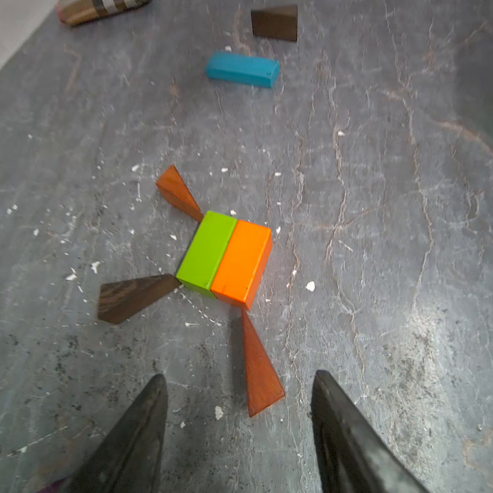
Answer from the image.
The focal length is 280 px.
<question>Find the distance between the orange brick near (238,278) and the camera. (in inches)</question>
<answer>8 in.</answer>
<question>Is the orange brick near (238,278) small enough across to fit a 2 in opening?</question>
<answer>Yes.</answer>
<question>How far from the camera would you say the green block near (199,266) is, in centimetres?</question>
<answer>22 cm.</answer>
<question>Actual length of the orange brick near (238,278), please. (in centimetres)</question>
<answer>6 cm.</answer>
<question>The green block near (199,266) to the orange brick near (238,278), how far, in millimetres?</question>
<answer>32 mm.</answer>
